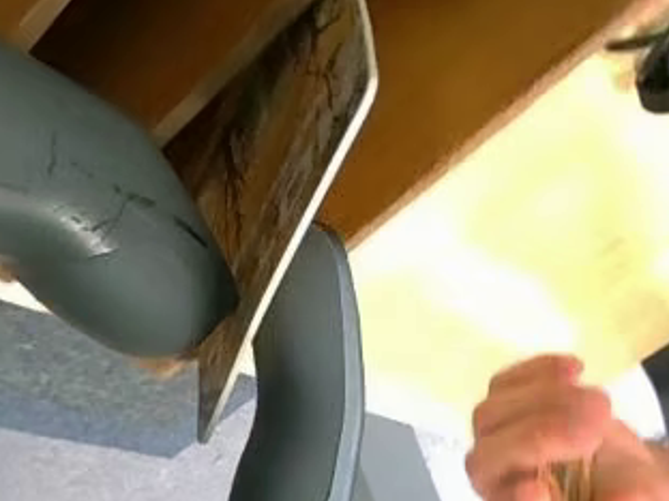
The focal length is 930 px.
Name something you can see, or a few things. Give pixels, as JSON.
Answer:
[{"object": "room key", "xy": [279, 174]}]

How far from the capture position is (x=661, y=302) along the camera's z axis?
549 mm

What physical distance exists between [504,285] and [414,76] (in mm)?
328

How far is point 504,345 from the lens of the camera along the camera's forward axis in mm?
521

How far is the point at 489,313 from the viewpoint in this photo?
1.594 ft

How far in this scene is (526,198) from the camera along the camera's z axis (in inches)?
16.31

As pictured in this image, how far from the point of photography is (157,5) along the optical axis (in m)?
0.155

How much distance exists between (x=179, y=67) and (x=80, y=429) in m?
1.892

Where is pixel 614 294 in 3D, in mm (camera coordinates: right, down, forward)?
(150, 25, 518)

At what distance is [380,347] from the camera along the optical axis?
18.54 inches

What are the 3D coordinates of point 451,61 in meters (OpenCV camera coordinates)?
(0.017, -0.029, 0.147)

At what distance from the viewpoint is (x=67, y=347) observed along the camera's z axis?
1681 mm

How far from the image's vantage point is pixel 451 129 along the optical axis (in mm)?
143
